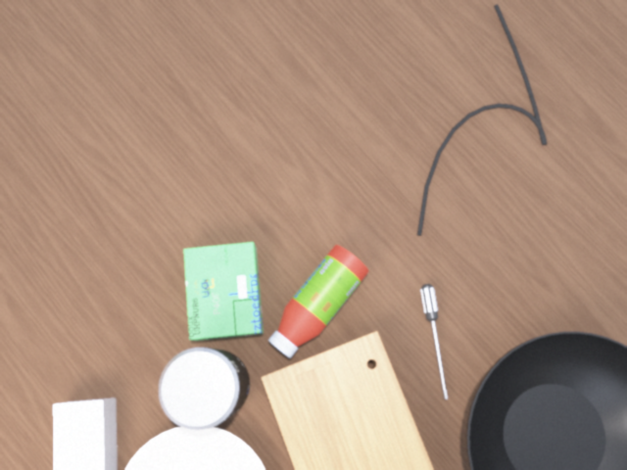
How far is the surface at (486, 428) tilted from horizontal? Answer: approximately 37 degrees
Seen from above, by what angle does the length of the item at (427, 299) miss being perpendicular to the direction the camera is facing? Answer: approximately 82 degrees
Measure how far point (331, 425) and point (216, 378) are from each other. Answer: approximately 13.9 centimetres
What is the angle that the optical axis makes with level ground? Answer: approximately 79 degrees
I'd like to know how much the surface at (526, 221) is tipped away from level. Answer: approximately 0 degrees
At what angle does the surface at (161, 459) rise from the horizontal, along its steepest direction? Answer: approximately 33 degrees
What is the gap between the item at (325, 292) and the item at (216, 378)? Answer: approximately 3.7 centimetres
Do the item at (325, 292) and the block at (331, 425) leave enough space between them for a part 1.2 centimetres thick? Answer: no
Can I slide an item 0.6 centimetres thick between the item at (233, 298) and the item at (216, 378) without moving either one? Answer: yes
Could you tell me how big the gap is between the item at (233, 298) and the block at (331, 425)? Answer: approximately 4.2 centimetres
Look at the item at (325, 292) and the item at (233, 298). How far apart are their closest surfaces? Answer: approximately 0.9 centimetres
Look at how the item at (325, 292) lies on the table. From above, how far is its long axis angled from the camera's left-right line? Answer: approximately 51 degrees
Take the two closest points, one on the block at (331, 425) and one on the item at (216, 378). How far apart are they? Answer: approximately 1.5 centimetres
